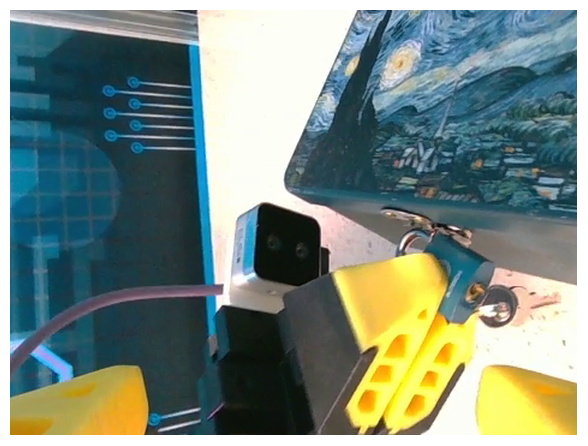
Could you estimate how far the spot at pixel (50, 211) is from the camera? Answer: 69.6 centimetres.
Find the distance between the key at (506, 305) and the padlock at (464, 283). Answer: 12.0 centimetres.
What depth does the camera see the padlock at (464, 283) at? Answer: 15.8 centimetres.
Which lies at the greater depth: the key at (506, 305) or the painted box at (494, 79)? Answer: The key.
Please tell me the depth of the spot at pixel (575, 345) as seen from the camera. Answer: 22.8 centimetres.
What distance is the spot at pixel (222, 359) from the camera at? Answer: 19.2 centimetres.
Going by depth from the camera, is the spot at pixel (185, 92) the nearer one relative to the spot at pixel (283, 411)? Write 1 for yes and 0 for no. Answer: 0
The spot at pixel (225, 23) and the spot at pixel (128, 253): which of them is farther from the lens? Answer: The spot at pixel (128, 253).
